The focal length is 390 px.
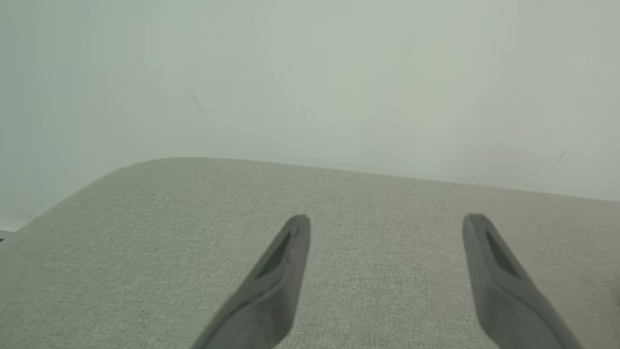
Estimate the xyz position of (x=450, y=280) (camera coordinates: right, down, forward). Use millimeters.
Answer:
(103, 77, 261)

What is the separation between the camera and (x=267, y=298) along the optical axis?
0.08 meters

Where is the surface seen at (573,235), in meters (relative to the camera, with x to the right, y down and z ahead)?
(0.247, 0.055, 0.315)

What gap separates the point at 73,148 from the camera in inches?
28.98

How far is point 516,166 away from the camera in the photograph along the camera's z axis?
57.4 cm

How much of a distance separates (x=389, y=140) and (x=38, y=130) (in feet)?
1.97

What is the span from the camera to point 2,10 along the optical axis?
668 millimetres

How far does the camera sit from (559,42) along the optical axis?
0.50m

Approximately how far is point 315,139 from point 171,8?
0.902ft

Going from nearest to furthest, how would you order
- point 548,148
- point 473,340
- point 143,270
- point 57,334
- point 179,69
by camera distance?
point 473,340 < point 57,334 < point 143,270 < point 548,148 < point 179,69

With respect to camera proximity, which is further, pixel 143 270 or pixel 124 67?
pixel 124 67

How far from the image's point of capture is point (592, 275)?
260 millimetres

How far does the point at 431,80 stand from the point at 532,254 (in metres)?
0.34

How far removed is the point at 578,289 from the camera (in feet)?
0.80

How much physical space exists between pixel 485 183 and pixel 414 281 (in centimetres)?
40.4

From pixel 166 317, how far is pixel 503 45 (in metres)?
0.53

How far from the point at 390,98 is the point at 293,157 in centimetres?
18.7

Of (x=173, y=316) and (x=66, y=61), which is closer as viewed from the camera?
(x=173, y=316)

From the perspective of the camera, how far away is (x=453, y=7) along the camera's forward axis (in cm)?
52.0

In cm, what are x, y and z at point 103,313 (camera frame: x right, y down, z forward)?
(-13.1, 8.9, 25.8)

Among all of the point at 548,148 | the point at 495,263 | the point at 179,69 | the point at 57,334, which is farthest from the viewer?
the point at 179,69

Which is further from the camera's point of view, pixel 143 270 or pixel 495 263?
pixel 143 270

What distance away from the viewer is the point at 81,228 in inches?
14.19
